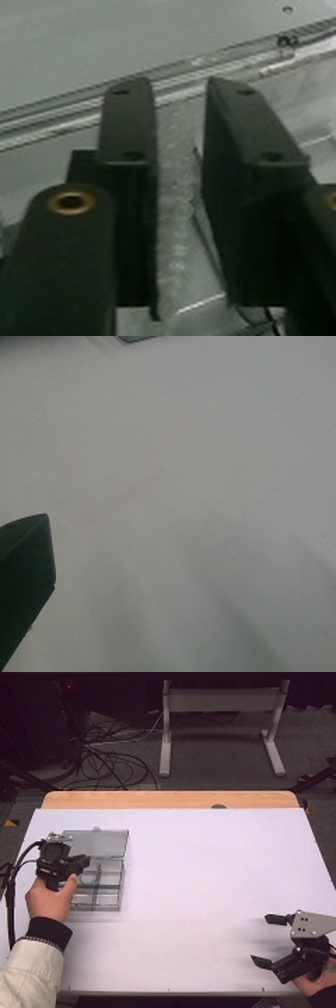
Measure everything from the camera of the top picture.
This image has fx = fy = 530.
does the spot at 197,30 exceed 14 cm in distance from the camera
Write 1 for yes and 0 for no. 1
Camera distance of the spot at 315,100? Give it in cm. 17.9 cm or so.
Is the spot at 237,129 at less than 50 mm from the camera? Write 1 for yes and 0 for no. 0
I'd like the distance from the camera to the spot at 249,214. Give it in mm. Close to 87 mm.
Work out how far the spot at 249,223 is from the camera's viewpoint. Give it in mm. Looks like 87 mm.
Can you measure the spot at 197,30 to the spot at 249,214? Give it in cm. Just about 13.1 cm.
